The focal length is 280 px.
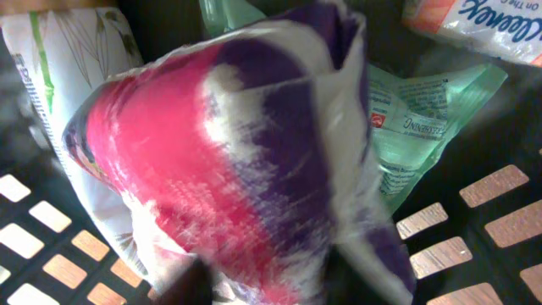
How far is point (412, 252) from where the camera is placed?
13.6 centimetres

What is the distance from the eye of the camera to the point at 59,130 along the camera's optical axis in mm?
124

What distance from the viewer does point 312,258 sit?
7.1 cm

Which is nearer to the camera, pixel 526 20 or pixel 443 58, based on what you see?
pixel 526 20

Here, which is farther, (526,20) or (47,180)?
(47,180)

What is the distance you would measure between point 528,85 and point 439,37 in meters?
0.06

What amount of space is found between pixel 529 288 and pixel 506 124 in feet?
0.25

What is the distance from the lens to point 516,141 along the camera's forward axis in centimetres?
13.0

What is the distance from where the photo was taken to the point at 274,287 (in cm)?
7.3

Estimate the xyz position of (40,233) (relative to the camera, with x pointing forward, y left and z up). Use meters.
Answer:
(0.190, 0.162, -0.056)

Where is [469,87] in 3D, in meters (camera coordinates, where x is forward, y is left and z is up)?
(0.102, -0.074, 0.025)

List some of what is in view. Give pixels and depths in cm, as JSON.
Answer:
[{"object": "pale green packet", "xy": [420, 127], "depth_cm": 10.5}, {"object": "tissue pack", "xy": [483, 24], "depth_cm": 9.8}]

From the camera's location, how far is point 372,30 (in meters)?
0.13

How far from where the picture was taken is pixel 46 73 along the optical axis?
115mm

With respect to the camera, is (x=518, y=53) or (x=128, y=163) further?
(x=518, y=53)

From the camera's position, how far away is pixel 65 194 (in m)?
0.21

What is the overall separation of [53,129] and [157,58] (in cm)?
6.3

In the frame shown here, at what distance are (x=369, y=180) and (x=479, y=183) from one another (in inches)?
3.56
